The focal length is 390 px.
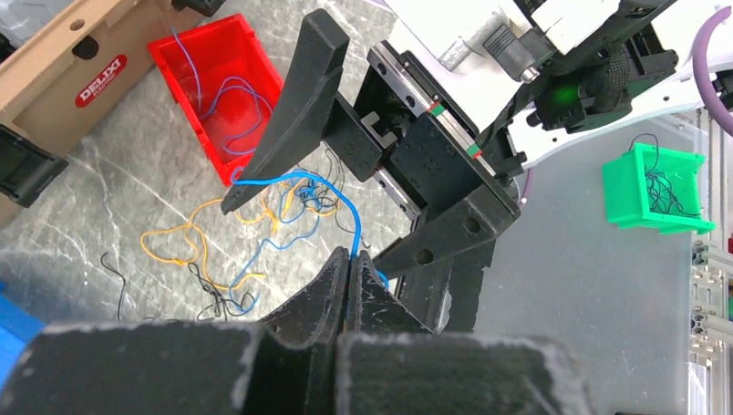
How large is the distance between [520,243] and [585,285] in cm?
12.9

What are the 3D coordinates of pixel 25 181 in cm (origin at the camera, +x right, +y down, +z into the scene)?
(-28.3, -2.2, 32.6)

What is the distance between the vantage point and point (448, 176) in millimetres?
182

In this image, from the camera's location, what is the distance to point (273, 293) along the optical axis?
501 millimetres

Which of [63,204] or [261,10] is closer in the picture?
[63,204]

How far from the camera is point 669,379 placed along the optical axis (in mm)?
608

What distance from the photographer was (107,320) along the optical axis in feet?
1.471

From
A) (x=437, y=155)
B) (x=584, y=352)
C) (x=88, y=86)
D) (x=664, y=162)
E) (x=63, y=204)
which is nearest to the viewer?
(x=437, y=155)

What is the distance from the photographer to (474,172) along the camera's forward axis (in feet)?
0.549

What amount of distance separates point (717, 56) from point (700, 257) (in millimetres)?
568

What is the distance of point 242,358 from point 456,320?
0.546m

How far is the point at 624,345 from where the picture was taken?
0.603 metres

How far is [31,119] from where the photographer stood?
38.0cm

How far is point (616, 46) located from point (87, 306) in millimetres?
547

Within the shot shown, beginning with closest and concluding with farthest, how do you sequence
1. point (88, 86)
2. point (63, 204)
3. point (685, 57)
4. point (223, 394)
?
point (223, 394)
point (685, 57)
point (88, 86)
point (63, 204)

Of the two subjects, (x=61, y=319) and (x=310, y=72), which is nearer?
(x=310, y=72)

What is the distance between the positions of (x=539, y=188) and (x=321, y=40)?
0.553 metres

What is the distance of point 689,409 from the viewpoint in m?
0.605

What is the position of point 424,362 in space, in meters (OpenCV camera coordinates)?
(0.005, 0.013, 0.032)

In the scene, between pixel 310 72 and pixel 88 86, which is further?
pixel 88 86

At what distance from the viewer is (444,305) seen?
1.787 feet

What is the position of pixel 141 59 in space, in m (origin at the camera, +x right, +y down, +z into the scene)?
(-0.279, -0.184, 0.489)

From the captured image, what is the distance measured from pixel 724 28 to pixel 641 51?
0.257 ft
